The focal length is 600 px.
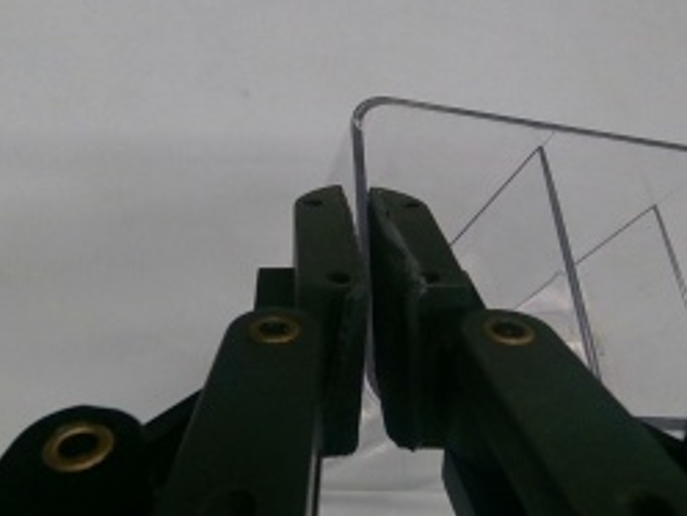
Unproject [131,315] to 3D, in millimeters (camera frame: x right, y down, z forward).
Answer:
(-66, 18, 184)

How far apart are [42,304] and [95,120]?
0.223 ft

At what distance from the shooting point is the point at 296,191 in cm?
22.1

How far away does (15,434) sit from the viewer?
161 millimetres

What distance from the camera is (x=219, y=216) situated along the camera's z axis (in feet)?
0.677

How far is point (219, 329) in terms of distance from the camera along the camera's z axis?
192 mm

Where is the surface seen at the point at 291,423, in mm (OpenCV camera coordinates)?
(-5, 17, 62)

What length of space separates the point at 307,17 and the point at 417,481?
0.189 metres

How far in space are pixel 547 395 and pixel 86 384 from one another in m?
0.145

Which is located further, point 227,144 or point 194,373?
point 227,144

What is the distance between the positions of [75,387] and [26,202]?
61mm

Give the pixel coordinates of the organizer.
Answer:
(613, 263)

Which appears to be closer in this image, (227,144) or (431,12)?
(227,144)

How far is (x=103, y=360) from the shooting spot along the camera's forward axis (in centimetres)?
17.6

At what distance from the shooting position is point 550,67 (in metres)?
0.300

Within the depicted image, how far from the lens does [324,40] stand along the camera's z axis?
25.3cm

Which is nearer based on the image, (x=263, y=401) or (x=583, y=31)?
(x=263, y=401)

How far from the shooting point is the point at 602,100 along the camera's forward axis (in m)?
0.305
